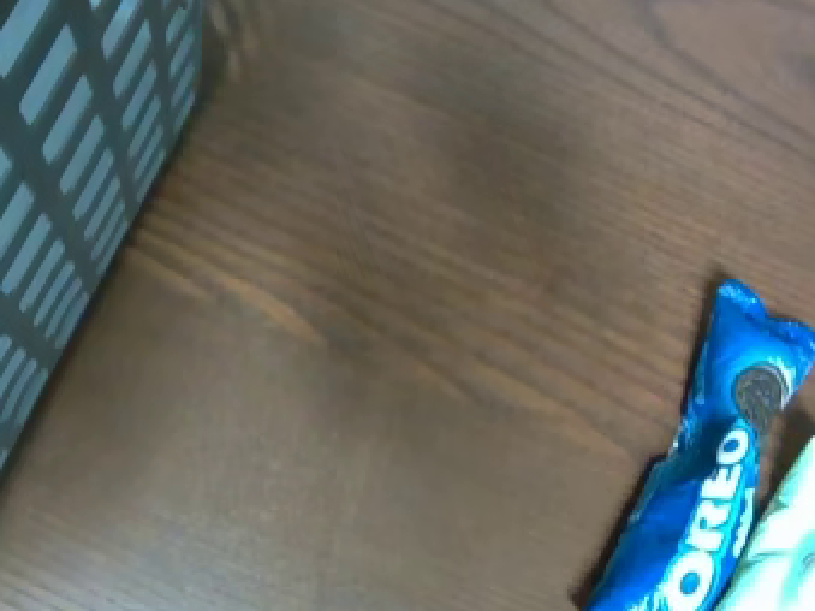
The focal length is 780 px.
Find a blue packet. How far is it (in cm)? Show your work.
Pixel: (681, 544)
Opposite edges: (655, 464), (752, 506)
Size in the image = √((752 − 655)² + (506 − 464)²) = 106 px
Physical size ≈ 4.8 cm
Distance from the camera = focal length × physical size / size in the image = 780 × 4.8 / 106 = 35.3 cm
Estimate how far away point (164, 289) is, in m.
0.377
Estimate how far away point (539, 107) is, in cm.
41.2
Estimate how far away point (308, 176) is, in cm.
39.3
